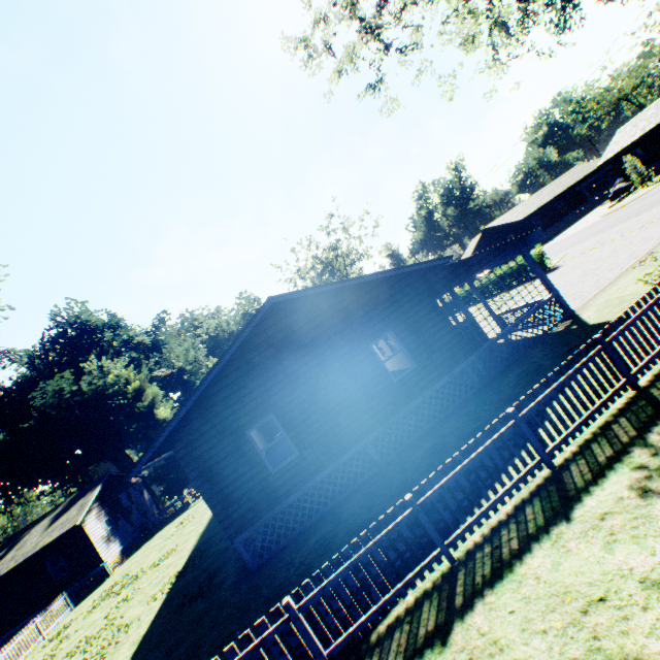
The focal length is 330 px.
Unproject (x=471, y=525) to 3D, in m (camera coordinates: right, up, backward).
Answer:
(2.47, -3.40, -5.74)

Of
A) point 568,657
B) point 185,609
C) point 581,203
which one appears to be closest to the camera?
point 568,657

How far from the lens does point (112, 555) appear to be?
24.3m

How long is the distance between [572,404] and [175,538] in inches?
944

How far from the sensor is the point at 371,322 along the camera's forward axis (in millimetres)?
11773

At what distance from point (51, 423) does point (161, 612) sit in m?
32.6

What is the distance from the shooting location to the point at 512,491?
6.21 metres

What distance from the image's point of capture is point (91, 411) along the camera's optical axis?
1411 inches

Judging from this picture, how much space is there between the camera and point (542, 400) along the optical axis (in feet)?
20.7

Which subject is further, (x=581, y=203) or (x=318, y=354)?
(x=581, y=203)

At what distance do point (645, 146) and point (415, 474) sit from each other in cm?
4929

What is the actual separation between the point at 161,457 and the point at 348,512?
22.7 ft

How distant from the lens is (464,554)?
5.57m

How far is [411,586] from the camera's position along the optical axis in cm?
548

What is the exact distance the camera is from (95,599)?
19609 millimetres

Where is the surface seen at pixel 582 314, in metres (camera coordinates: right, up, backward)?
(9.34, 0.59, -12.22)

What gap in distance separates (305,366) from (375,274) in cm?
399

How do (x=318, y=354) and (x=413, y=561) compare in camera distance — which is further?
(x=318, y=354)

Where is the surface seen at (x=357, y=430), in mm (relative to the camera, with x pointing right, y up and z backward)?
(917, -3375, -11078)

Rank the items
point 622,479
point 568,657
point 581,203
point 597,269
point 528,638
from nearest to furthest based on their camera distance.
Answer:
point 568,657, point 528,638, point 622,479, point 597,269, point 581,203

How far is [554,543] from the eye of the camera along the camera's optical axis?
473cm

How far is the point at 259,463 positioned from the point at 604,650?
28.9 feet

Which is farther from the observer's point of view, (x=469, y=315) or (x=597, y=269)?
(x=597, y=269)
